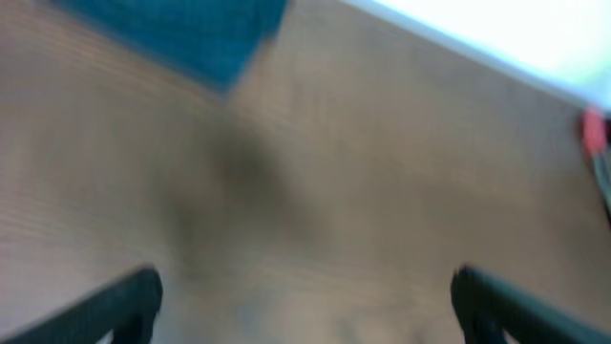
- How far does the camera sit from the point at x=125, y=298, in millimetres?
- 75 mm.
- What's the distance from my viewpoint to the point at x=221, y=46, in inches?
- 15.8 in.
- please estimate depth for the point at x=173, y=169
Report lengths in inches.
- 12.9 in.
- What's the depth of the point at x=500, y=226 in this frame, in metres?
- 0.478 m.
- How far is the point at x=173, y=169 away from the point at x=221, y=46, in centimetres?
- 18.1 cm.
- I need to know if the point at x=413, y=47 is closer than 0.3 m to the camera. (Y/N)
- N.
